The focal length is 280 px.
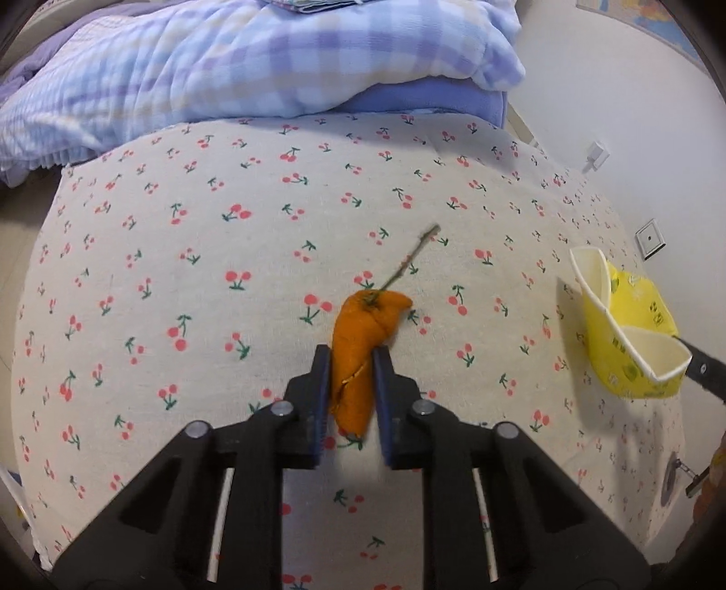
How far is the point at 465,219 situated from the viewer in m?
0.187

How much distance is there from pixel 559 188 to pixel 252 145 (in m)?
0.332

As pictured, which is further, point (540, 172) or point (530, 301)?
point (540, 172)

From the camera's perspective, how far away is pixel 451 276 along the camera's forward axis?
0.531 feet

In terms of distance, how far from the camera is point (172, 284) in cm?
12.8

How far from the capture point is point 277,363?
0.399ft

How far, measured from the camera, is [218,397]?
10.8cm

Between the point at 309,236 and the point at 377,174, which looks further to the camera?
the point at 377,174

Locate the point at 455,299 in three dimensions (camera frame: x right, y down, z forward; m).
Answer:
(0.060, 0.008, 0.154)

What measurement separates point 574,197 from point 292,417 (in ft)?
1.259

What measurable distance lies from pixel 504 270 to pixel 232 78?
259 millimetres

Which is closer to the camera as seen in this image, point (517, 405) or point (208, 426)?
point (208, 426)

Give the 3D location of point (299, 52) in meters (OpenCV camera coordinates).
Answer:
(-0.040, -0.173, 0.151)

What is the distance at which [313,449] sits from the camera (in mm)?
66

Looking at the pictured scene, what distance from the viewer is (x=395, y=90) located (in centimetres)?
21.0

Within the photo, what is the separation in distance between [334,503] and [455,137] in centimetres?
29.9

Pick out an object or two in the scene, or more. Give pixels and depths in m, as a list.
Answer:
- cherry-print tabletop (204, 253): 0.140 m
- orange peel (363, 344): 0.117 m

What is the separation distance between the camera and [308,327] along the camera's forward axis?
133mm
